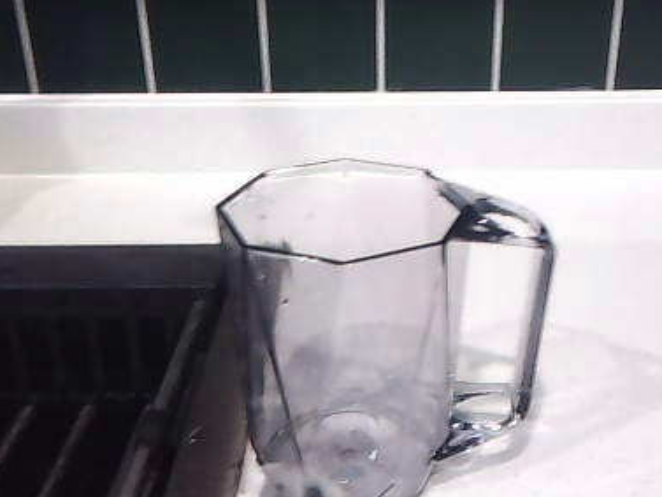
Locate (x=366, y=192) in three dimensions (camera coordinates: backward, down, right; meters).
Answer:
(-0.284, -0.020, 0.013)

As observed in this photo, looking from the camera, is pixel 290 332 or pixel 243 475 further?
pixel 243 475

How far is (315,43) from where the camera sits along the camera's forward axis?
52.1 centimetres

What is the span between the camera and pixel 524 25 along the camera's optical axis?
510 millimetres

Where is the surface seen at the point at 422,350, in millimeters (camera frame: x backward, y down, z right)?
(-250, 32, 28)

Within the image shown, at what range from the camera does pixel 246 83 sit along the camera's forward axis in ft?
1.75

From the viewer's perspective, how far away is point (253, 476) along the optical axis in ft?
0.95

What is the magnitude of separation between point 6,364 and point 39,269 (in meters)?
0.05

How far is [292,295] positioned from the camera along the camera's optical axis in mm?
238

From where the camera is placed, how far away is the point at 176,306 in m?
0.41

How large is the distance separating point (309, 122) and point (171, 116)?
0.09 meters

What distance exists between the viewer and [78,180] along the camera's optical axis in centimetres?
55.2

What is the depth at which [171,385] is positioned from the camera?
350 millimetres

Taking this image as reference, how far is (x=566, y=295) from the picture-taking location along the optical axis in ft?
1.31

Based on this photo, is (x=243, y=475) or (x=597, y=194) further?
(x=597, y=194)

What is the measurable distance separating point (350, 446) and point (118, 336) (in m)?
0.20

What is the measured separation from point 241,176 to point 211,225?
0.08m

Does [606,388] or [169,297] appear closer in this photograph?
[606,388]

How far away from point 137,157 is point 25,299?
0.16 meters

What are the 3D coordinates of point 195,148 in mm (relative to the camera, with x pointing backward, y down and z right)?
(-543, -68, -92)

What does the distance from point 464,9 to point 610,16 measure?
9.6cm

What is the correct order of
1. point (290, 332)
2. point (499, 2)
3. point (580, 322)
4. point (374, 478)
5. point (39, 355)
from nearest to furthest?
point (290, 332) < point (374, 478) < point (580, 322) < point (39, 355) < point (499, 2)

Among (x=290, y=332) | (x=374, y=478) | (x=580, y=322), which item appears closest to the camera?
(x=290, y=332)
